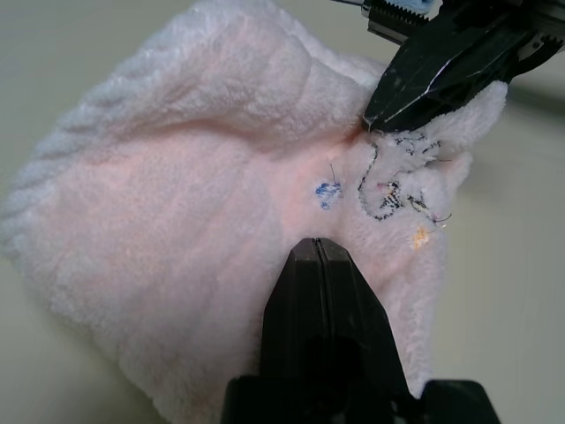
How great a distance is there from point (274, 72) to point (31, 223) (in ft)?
0.401

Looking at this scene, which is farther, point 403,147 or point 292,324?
point 403,147

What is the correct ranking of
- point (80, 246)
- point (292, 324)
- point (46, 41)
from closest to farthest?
point (292, 324) → point (80, 246) → point (46, 41)

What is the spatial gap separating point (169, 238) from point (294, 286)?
0.063 m

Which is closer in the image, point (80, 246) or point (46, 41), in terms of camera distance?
point (80, 246)

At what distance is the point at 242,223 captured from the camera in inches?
6.35

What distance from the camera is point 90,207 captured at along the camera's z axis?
0.485ft

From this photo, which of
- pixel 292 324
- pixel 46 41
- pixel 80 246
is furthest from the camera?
pixel 46 41

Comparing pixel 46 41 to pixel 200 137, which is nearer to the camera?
pixel 200 137

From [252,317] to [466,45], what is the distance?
13.8 centimetres

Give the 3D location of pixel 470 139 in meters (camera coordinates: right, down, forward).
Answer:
(0.079, -0.033, 0.148)

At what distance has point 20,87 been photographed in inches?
8.47

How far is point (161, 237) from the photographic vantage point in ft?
0.490

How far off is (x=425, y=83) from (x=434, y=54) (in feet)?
0.052

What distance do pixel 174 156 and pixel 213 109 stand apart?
0.091 ft

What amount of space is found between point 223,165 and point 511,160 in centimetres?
17.5

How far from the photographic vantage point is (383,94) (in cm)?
13.8

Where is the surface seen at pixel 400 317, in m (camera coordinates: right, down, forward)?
(0.049, 0.042, 0.146)

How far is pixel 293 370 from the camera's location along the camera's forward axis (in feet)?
0.305

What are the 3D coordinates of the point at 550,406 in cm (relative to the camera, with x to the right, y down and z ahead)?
(9.7, 6.9, 12.8)

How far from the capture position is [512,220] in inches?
7.20

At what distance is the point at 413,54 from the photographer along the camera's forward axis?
141mm

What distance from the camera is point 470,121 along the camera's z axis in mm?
146
